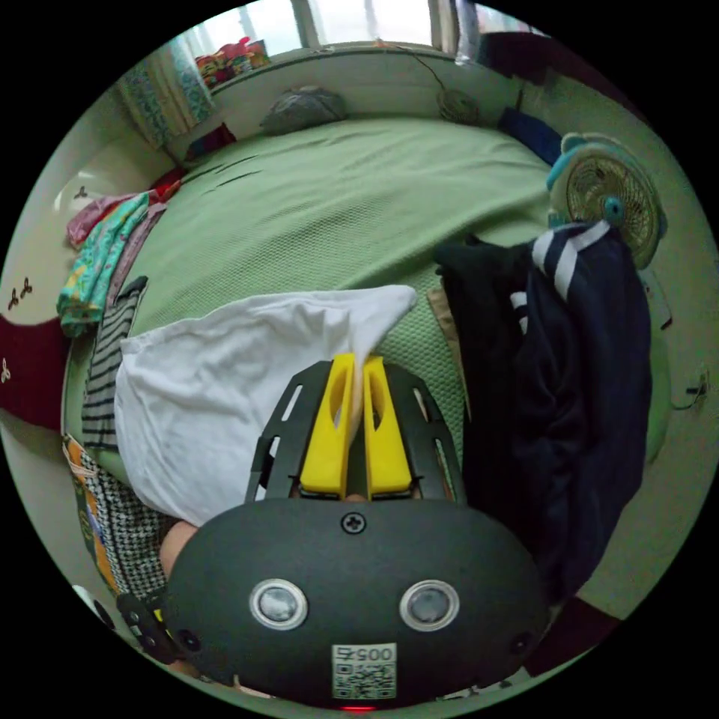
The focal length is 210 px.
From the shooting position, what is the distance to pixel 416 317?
0.25 metres

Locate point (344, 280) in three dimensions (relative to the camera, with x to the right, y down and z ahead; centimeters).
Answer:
(-2.4, -11.5, 27.5)

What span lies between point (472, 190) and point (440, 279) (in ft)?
0.96

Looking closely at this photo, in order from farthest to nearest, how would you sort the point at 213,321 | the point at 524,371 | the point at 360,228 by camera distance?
the point at 360,228 > the point at 213,321 > the point at 524,371

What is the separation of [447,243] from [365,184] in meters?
0.25

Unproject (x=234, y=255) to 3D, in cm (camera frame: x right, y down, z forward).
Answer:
(-23.6, -20.0, 31.5)

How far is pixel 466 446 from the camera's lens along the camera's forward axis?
0.673 ft

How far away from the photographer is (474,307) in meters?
0.15

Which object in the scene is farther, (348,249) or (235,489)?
(348,249)

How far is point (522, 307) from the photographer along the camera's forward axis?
128mm

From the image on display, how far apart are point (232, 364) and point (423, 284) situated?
278 mm

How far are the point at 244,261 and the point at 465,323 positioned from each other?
1.170 feet

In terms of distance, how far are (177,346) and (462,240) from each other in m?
0.49

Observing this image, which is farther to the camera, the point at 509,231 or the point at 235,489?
the point at 509,231

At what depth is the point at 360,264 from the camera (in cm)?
28.3

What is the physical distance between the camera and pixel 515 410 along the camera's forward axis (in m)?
0.11

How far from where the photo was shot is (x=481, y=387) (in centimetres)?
15.2

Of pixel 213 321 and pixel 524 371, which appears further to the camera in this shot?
pixel 213 321

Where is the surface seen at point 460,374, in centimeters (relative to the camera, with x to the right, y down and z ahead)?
(11.2, 1.2, 22.6)

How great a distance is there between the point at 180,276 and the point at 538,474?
595 millimetres

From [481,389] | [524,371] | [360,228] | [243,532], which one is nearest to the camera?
[243,532]

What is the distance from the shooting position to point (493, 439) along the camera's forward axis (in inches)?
5.34

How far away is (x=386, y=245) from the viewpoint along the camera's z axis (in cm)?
29.0
